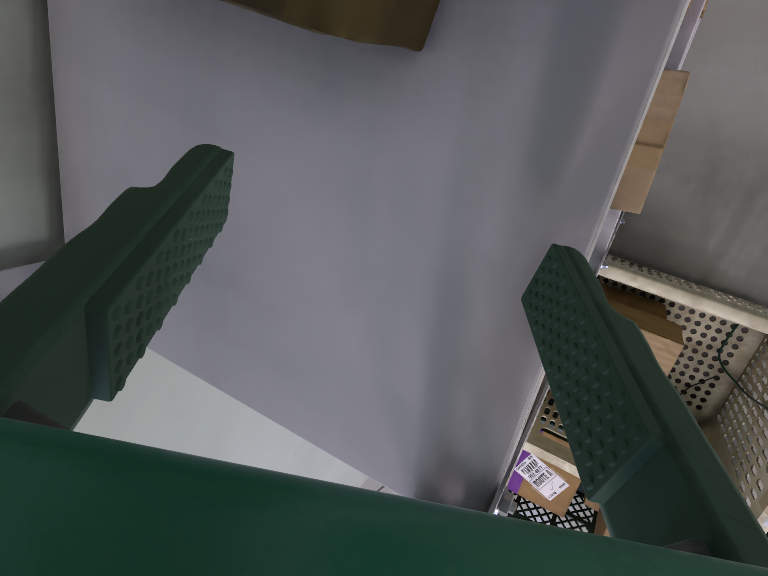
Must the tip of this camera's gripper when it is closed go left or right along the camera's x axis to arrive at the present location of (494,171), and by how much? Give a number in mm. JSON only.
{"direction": "right", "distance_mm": 38}

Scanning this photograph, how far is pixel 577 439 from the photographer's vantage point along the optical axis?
10.8 cm

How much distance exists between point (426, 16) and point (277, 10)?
0.239ft

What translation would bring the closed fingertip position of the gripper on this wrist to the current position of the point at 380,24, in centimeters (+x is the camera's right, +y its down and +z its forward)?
(-0.3, -5.8, -0.5)

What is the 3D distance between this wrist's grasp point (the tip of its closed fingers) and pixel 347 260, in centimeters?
7.3

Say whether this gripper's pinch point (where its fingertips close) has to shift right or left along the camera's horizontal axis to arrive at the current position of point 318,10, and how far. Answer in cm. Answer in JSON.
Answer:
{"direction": "left", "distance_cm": 1.8}

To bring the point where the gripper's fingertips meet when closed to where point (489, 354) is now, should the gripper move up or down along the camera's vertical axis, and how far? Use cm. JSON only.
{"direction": "down", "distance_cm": 4.4}

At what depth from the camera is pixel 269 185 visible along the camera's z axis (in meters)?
0.225

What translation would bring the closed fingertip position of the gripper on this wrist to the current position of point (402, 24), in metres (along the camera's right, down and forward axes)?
(0.004, -0.065, 0.008)

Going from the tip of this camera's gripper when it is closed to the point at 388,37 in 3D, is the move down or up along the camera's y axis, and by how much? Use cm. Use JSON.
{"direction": "up", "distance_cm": 5.9}

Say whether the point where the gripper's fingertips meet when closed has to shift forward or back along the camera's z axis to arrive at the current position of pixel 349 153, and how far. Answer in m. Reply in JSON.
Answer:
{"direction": "forward", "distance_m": 0.055}

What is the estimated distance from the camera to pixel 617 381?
10.0cm

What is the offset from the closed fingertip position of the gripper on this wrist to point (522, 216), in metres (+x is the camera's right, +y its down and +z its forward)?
(0.048, -0.008, 0.029)

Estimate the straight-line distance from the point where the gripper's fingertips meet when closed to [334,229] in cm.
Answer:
7.4

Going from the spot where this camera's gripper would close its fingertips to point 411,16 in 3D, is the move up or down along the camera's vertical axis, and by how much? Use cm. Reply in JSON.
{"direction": "up", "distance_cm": 6.9}

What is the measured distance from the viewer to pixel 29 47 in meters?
0.284

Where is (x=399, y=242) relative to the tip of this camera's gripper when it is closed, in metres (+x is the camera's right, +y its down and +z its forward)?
(0.005, -0.001, 0.056)

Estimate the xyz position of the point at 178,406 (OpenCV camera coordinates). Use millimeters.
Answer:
(-215, 124, 510)
